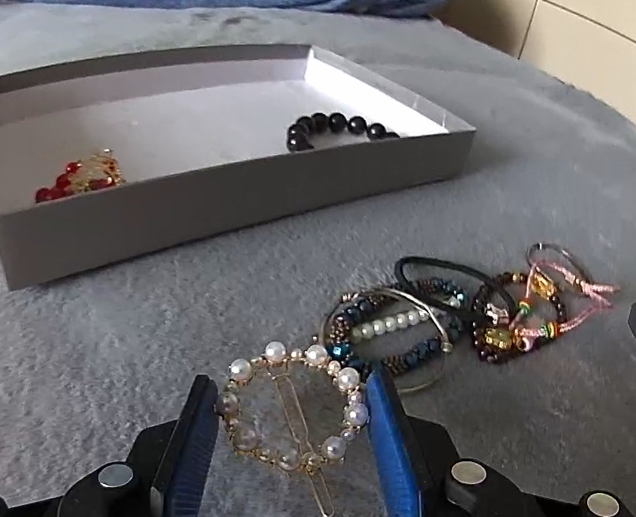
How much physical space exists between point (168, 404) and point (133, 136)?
0.646ft

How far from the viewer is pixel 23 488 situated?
0.319ft

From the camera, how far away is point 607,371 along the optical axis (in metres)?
0.181

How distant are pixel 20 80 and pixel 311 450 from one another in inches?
12.00

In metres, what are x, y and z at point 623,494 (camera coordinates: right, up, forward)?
(0.116, -0.086, 0.129)

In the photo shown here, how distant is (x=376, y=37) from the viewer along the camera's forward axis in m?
0.721

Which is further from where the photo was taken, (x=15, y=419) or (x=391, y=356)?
(x=391, y=356)

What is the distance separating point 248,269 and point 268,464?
9.0 centimetres

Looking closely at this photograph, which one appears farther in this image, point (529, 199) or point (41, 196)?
point (529, 199)

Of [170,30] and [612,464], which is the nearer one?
[612,464]

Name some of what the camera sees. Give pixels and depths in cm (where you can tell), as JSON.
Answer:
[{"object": "grey shallow box", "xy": [220, 199], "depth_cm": 19.3}, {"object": "round pearl-and-gold hair clip", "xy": [291, 416], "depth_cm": 13.1}, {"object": "black bead bracelet", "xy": [339, 124]}]

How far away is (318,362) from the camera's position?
0.418 feet

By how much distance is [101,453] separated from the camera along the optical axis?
0.373 feet

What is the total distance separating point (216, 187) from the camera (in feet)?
0.615

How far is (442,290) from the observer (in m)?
0.202

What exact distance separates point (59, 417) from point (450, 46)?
909mm

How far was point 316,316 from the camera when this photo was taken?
17.8 centimetres

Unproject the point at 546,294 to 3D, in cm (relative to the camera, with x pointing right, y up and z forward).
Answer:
(11.8, -1.8, 21.8)
